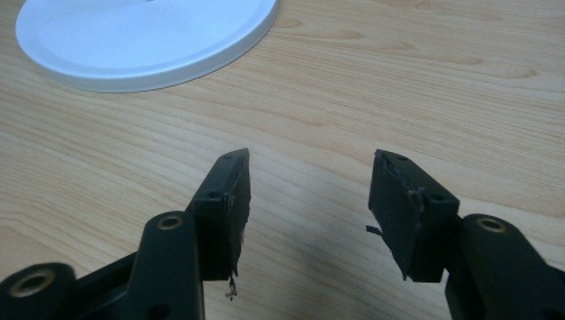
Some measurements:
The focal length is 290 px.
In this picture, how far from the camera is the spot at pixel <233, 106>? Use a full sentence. The spot at pixel <233, 106> lies at roughly 185 mm from the camera.
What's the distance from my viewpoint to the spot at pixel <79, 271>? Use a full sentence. The spot at pixel <79, 271> has a depth from the camera of 131 mm.
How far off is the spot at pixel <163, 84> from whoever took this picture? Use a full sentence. From the look of it, the spot at pixel <163, 84> is 194 mm from the camera.
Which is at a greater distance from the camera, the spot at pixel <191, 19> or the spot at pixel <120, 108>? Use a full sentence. Of the spot at pixel <191, 19> and the spot at pixel <120, 108>, the one with the larger depth is the spot at pixel <191, 19>.
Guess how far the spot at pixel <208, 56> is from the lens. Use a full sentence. The depth of the spot at pixel <208, 56> is 195 mm.
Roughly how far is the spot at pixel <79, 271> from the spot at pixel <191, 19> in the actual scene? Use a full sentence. A string stretched from the spot at pixel <79, 271> to the spot at pixel <191, 19> would measure 184 mm.
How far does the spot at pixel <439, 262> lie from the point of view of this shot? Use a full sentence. In camera coordinates, the spot at pixel <439, 262> has a depth of 75 mm.
